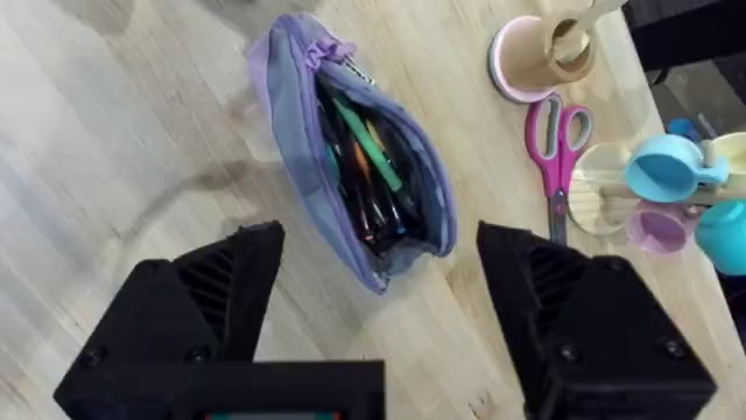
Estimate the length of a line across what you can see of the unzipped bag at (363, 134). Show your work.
Actual span ≈ 9.3 cm
Edges: (291, 178), (403, 111)
Span in the image = √((403 − 291)² + (178 − 111)²) = 131 px
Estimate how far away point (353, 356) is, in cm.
40.4
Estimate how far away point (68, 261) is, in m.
0.324
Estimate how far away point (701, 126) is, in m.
1.537
